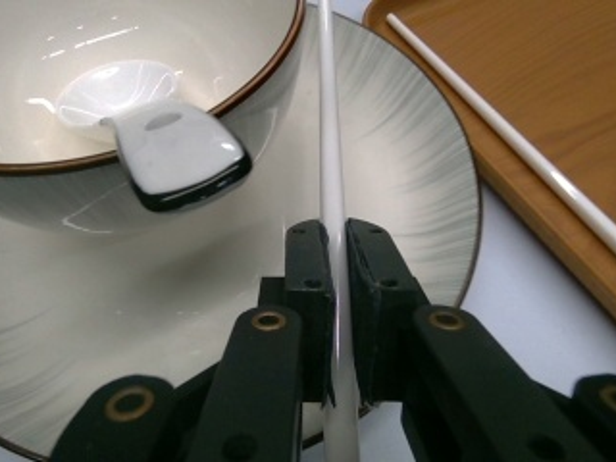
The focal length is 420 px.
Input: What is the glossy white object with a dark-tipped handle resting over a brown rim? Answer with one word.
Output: Spoon
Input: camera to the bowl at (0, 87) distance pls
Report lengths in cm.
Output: It's roughly 12.4 centimetres from the lens.
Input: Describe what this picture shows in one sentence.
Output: A black gripper holds a thin white stick over a large pale plate, with a bowl holding a white spoon on the left and a brown wooden tray with another white stick on the right.
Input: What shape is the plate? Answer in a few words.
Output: Round
